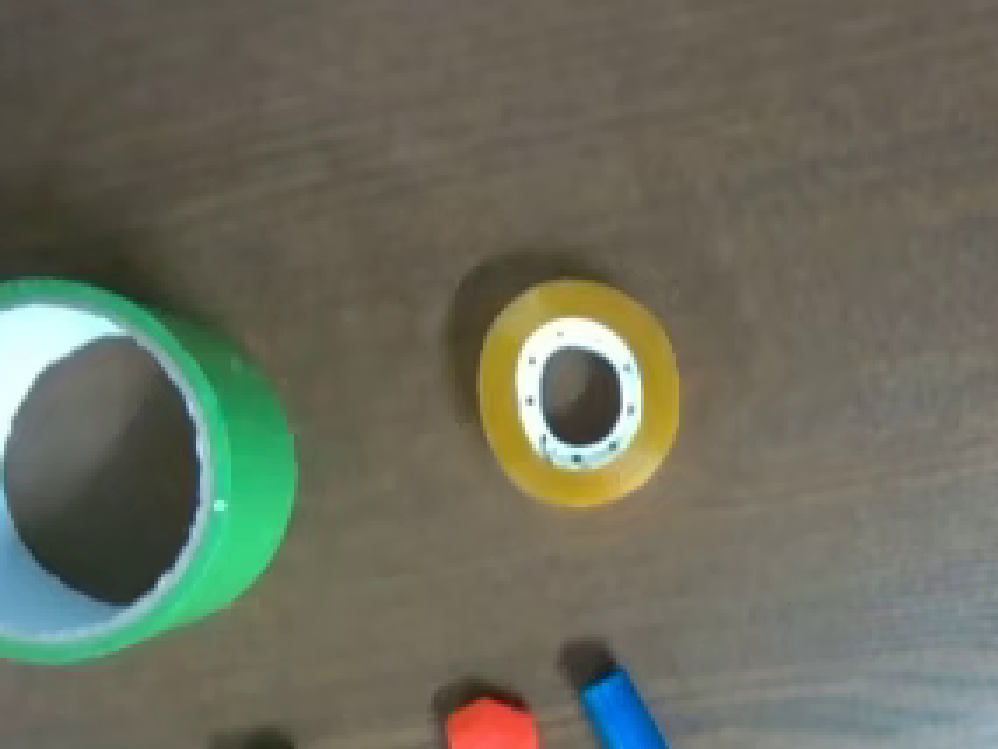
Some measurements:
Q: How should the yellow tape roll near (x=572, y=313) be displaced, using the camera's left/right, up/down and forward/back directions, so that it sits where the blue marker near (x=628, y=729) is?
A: Right: 0.014 metres, down: 0.108 metres, forward: 0.011 metres
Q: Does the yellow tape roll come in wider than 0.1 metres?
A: No
